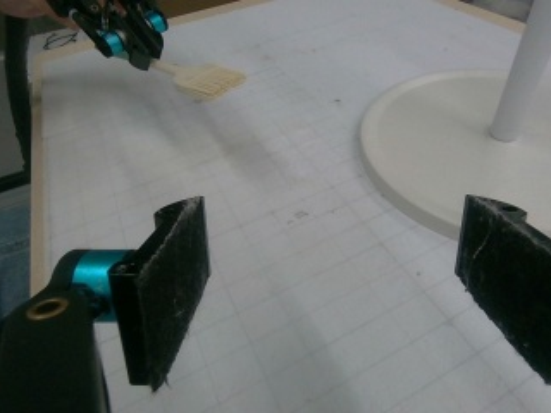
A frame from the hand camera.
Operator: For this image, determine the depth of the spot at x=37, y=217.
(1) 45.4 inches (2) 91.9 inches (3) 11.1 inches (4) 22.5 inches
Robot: (3)
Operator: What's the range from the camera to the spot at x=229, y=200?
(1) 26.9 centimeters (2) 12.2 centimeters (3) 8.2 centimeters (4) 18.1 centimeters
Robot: (1)
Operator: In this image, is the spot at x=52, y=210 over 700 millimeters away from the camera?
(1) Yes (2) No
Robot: (2)
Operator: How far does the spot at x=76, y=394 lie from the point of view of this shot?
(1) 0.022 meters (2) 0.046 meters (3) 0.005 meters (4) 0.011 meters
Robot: (2)
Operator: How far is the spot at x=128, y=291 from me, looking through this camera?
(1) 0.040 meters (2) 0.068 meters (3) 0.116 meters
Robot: (2)
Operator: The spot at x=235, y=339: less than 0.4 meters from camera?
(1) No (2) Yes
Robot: (2)
